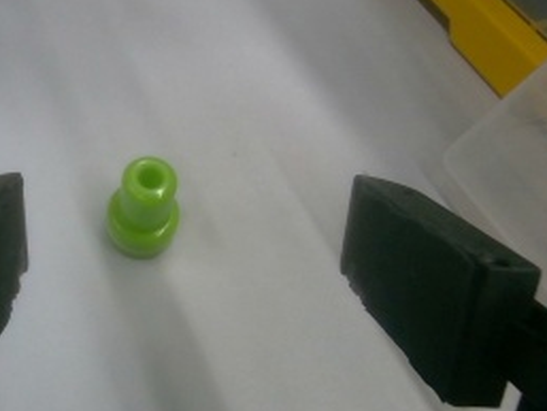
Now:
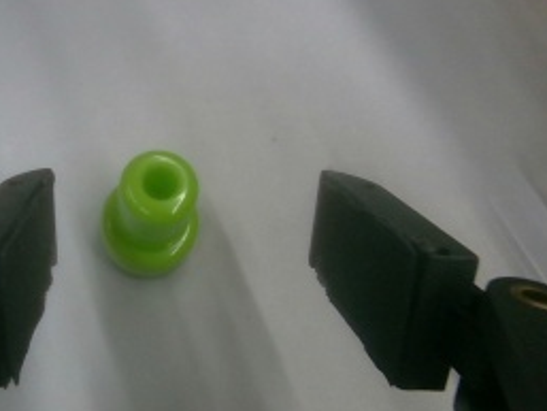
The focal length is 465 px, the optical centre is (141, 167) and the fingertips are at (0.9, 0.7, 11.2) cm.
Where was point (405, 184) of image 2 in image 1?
[337, 182]
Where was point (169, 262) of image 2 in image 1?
[160, 243]
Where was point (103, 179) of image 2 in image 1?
[105, 182]
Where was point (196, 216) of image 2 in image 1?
[177, 206]
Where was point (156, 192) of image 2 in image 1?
[148, 184]
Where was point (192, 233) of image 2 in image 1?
[174, 220]
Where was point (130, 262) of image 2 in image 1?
[131, 244]
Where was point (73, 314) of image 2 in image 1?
[86, 294]
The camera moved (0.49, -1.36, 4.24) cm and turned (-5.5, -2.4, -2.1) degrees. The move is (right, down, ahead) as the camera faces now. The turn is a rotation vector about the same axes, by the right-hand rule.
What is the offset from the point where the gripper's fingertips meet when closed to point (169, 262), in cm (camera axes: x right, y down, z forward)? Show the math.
Same point in image 1: (160, 243)
Lens distortion: small
Without the rotation = (160, 243) rotated by (5.5, 2.4, 2.1) degrees = (177, 199)
Disparity in y = 199 - 262 = -63 px
Pixels from centre = 199 - 167 = 32 px
Depth = (focal length * move down - pixels from centre * move ahead) / disparity = (465 * (-1.36) - 32 * 4.24) / (-63) = (-632.4 - 135.68) / (-63) = -768.08 / (-63) = 12.2 cm
Right of the camera = (x - centre x) * depth / focal length = (169 - 141) * 12.2 / 465 = 0.7 cm
Down from the camera = (y - centre y) * depth / focal length = (262 - 167) * 12.2 / 465 = 2.5 cm
Offset = (right, down, depth) - fingertips = (0.7, 2.5, 12.2) - (0.9, 0.7, 11.2) = (-0.2, 1.8, 1.0) cm
Would closing now pinch that exact spot? no
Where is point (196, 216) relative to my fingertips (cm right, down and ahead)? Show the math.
Same point in image 1: (177, 206)
Lens distortion: small
Without the rotation = (177, 206) rotated by (5.5, 2.4, 2.1) degrees = (196, 163)
Disparity in y = 163 - 216 = -53 px
Pixels from centre = 163 - 167 = -4 px
Depth = (focal length * move down - pixels from centre * move ahead) / disparity = (465 * (-1.36) - (-4) * 4.24) / (-53) = (-632.4 - (-16.96)) / (-53) = -615.44 / (-53) = 11.6 cm
Right of the camera = (x - centre x) * depth / focal length = (196 - 141) * 11.6 / 465 = 1.4 cm
Down from the camera = (y - centre y) * depth / focal length = (216 - 167) * 11.6 / 465 = 1.2 cm
Offset = (right, down, depth) - fingertips = (1.4, 1.2, 11.6) - (0.9, 0.7, 11.2) = (0.5, 0.5, 0.4) cm
Would closing now pinch that exact spot? yes
